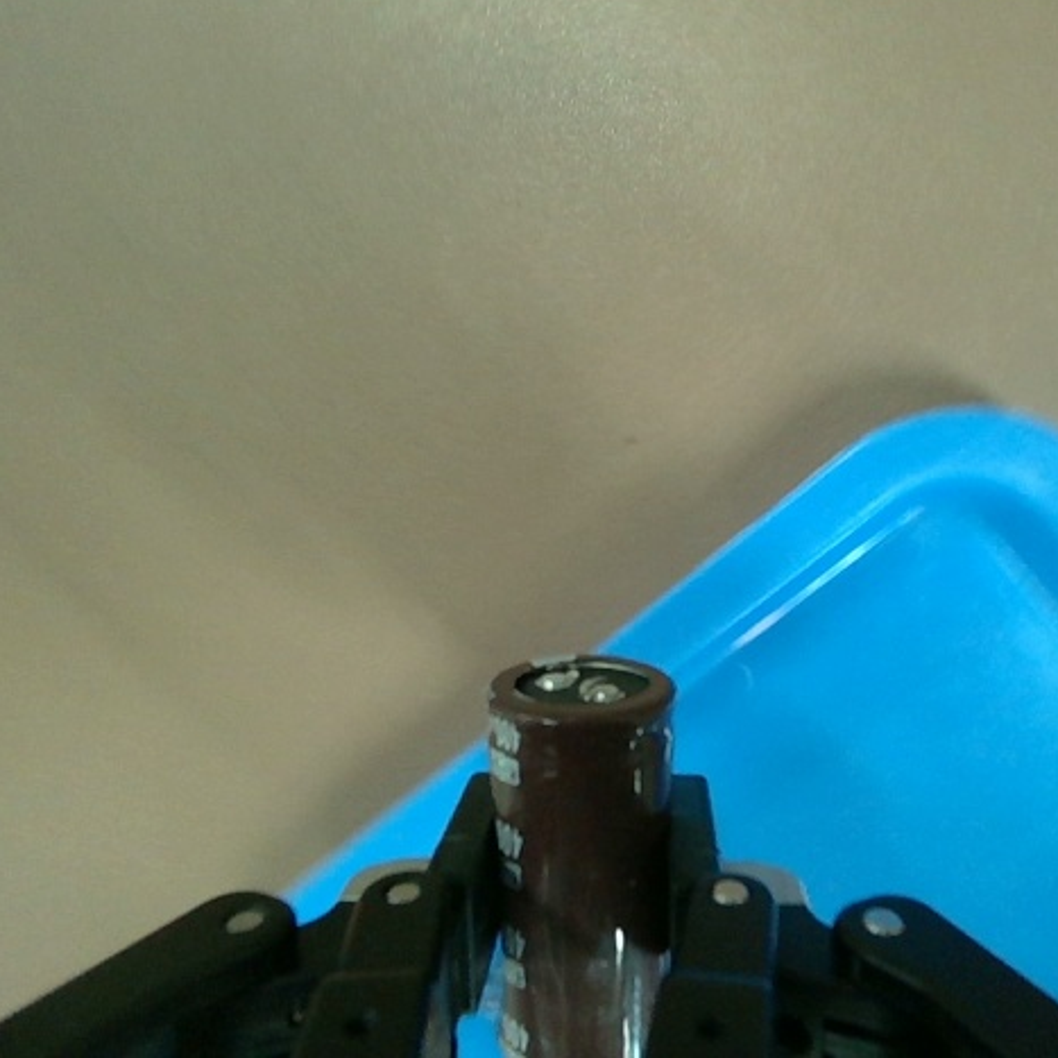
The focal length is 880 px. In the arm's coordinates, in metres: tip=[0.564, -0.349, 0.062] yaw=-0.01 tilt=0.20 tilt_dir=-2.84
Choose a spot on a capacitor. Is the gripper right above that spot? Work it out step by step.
Capacitor: at (581, 809)
Where the gripper would land: (586, 856)
Error right in the image ≈ 0.008 m
Error up in the image ≈ 0.026 m
Image right, in the arm's axes = (cos(yaw), sin(yaw)) = (cos(-0.01), sin(-0.01)) = (1.000, -0.010)
Image up, in the arm's axes = (-sin(yaw), cos(yaw)) = (0.010, 1.000)
Move = error right * image right + error up * image up = 0.008 * (1.000, -0.010) + 0.026 * (0.010, 1.000) = (0.008, 0.026) m
Target = tip + move = (0.564, -0.349) + (0.008, 0.026) = (0.572, -0.323) m
Distance to move = sqrt(0.008^2 + 0.026^2) = 0.027 m
Lined up (within 0.02 m)? 0.027 >= 0.02, so no
